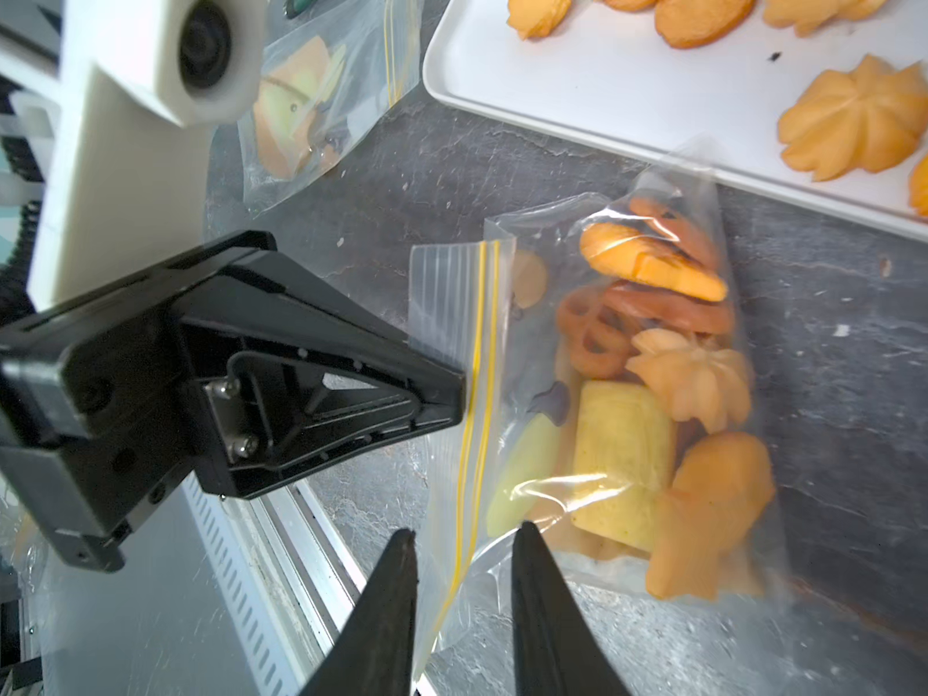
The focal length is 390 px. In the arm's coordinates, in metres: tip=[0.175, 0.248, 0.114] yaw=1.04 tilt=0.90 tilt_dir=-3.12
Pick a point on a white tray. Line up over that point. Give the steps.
White tray: at (597, 85)
Where the gripper would land: (560, 519)
Error right in the image ≈ 0.025 m
Error up in the image ≈ 0.204 m
Image right, in the arm's axes = (cos(yaw), sin(yaw)) = (cos(1.04), sin(1.04)) = (0.506, 0.862)
Image up, in the arm's axes = (-sin(yaw), cos(yaw)) = (-0.862, 0.506)
Move = error right × image right + error up × image up = 0.025 × (0.506, 0.862) + 0.204 × (-0.862, 0.506) = (-0.163, 0.125) m
Goal = tip + move = (0.175, 0.248) + (-0.163, 0.125) = (0.012, 0.373) m
Length of the move = √((-0.163)² + 0.125²) = 0.205 m
Lined up before moving (within 0.02 m)? 0.205 ≥ 0.02, so no
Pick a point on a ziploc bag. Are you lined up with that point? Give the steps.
Ziploc bag: at (342, 64)
Where the gripper would land: (560, 519)
Error right in the image ≈ -0.190 m
Error up in the image ≈ 0.343 m
Image right, in the arm's axes = (cos(yaw), sin(yaw)) = (cos(1.04), sin(1.04)) = (0.506, 0.862)
Image up, in the arm's axes = (-sin(yaw), cos(yaw)) = (-0.862, 0.506)
Move = error right × image right + error up × image up = -0.190 × (0.506, 0.862) + 0.343 × (-0.862, 0.506) = (-0.392, 0.010) m
Goal = tip + move = (0.175, 0.248) + (-0.392, 0.010) = (-0.217, 0.258) m
Length of the move = √((-0.392)² + 0.010²) = 0.392 m
Lined up (within 0.02 m)? 0.392 ≥ 0.02, so no
